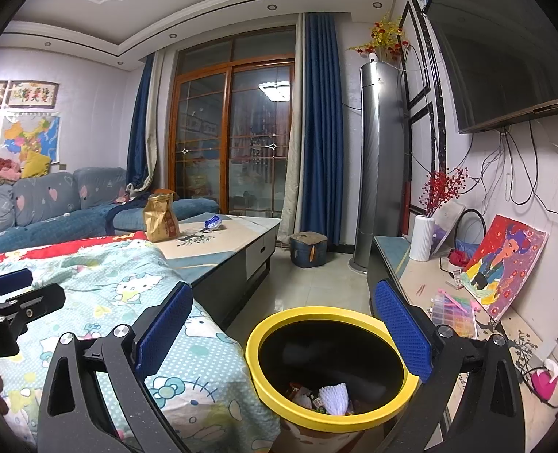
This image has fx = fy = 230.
Of the two, the blanket near x=109, y=302 and the blue wrapper near x=212, y=222, which is closest to the camera?
The blanket
How far does the yellow bin near x=330, y=364 lie from the point of view of this shot?
Around 41 centimetres
Is point x=167, y=205 more remote from the camera than point x=311, y=413? Write 1 for yes and 0 for no.
1
